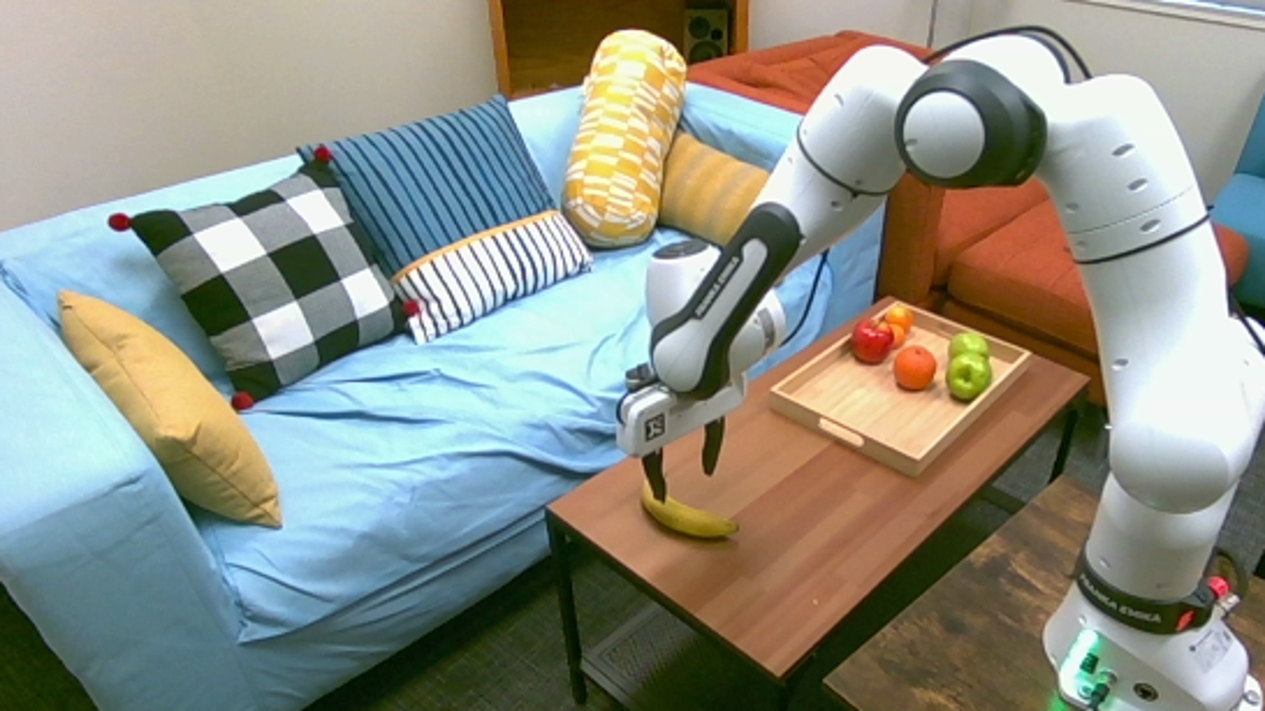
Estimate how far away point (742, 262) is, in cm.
92.5
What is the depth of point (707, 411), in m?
1.217
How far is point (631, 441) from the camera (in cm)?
113.9
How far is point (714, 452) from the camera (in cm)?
127.2
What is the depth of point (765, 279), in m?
0.921
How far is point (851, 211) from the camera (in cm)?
90.4
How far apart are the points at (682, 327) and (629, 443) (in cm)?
22.0
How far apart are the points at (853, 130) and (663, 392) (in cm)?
43.5
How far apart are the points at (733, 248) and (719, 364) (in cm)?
13.0
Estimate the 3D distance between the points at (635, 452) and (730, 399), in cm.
16.5
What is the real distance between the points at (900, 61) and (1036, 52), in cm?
11.8
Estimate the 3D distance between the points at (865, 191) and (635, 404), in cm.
40.3
